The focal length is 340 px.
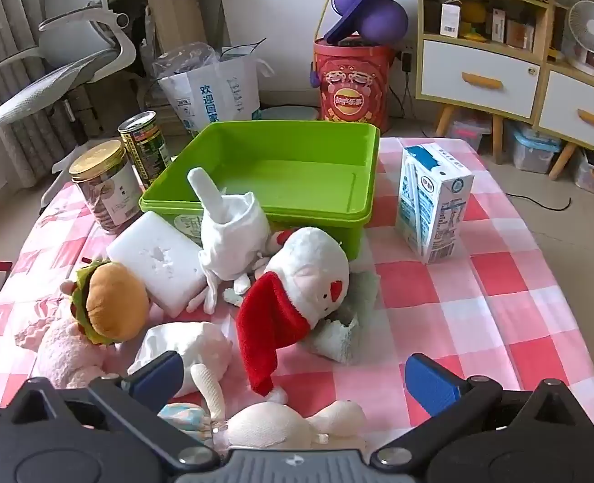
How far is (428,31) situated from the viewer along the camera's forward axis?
0.801 m

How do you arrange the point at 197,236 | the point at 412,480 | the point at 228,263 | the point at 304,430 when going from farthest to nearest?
the point at 197,236 > the point at 228,263 > the point at 304,430 > the point at 412,480

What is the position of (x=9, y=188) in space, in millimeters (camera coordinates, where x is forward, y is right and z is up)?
(1275, -1490, 326)

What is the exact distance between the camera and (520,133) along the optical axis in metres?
0.909

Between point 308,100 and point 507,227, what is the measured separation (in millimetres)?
1168

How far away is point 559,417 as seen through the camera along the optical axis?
0.194ft

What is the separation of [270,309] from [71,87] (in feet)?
3.524

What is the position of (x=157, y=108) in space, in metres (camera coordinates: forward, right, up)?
(1.285, -0.586, 0.579)

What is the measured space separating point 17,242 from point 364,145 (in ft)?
4.338

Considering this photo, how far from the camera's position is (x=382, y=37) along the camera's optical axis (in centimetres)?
88.2

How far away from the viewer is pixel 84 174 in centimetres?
36.0

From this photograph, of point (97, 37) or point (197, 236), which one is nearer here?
point (197, 236)

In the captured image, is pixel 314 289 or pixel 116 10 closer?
pixel 314 289

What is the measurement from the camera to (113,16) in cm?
84.5

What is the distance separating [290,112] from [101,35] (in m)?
0.816

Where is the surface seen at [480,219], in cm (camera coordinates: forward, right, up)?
(37.2, 22.4, 3.2)

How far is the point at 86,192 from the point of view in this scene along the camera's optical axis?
0.382 m

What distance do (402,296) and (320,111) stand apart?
104.2 cm

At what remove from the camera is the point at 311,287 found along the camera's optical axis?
23.7 centimetres

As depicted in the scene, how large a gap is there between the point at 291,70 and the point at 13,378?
137.3 centimetres

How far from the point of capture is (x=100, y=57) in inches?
35.29

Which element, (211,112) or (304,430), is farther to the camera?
(211,112)

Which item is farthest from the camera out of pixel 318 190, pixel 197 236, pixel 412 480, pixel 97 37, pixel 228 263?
pixel 97 37
